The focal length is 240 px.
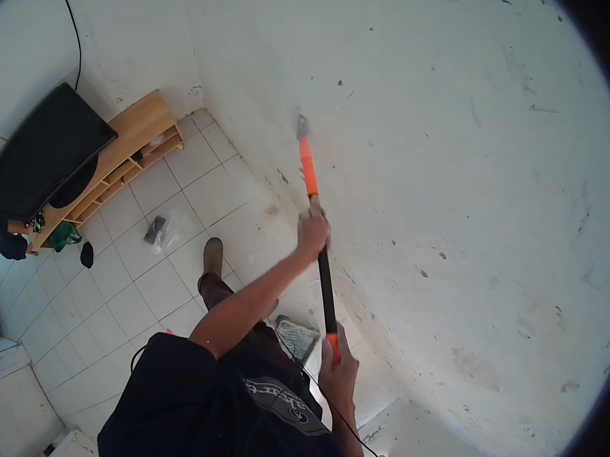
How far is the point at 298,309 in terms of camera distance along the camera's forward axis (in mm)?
1369

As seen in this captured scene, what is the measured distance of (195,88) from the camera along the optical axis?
1.161 m

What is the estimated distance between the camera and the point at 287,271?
43.6cm

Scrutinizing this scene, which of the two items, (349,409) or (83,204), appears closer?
(349,409)

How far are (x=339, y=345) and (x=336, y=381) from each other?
0.069 m

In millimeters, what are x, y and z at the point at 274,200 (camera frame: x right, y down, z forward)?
(-186, -172, 1419)

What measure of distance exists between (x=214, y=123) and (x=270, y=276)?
1.342m

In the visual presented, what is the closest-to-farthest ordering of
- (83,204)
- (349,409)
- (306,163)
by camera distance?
(349,409), (306,163), (83,204)

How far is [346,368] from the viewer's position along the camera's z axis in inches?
14.05

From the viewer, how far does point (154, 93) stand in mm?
935

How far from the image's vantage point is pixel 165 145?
1101 mm

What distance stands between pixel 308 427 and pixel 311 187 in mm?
475

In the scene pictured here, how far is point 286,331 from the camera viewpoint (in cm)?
131.9

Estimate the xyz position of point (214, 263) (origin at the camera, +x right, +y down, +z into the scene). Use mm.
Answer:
(-499, 197, 1223)

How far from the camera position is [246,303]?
398 millimetres

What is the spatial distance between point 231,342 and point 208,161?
4.084 ft

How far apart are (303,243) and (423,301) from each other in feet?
1.357

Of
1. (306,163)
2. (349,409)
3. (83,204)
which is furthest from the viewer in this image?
(83,204)

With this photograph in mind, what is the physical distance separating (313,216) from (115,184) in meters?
1.273

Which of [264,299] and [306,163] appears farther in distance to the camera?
[306,163]

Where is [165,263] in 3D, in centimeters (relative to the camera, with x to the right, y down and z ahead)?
(-82.6, 20.9, 120.8)

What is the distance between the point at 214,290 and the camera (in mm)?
867
